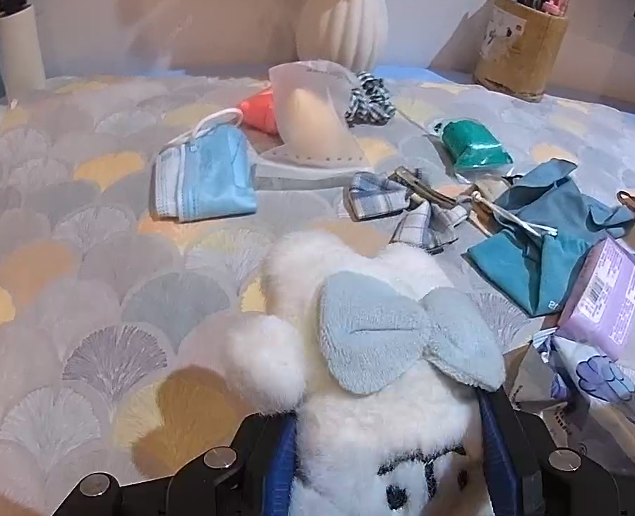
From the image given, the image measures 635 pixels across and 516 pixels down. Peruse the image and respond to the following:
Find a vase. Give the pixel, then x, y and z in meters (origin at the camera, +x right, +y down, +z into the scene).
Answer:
(342, 20), at (0.016, -0.215, 0.352)

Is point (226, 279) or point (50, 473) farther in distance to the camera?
point (226, 279)

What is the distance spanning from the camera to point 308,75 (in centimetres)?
29.3

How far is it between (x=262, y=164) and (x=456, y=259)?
0.488 ft

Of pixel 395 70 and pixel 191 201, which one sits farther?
pixel 395 70

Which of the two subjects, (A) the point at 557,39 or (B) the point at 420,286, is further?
(A) the point at 557,39

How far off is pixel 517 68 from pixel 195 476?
499 mm

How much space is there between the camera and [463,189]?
30.1cm

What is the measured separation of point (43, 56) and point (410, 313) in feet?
1.696

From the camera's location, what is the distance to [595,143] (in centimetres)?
38.6

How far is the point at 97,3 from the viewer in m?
0.370

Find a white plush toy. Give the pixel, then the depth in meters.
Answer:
[367, 415], 0.088 meters

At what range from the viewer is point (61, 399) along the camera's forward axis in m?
0.170

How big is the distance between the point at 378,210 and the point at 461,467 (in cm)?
19.7

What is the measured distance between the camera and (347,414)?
3.48 inches

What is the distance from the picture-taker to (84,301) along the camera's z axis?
21.0 centimetres

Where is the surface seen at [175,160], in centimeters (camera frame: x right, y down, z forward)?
(-9.8, -6.5, 28.0)

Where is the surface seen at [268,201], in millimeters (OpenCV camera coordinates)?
(-32, -36, 277)

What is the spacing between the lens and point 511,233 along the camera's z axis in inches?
10.20
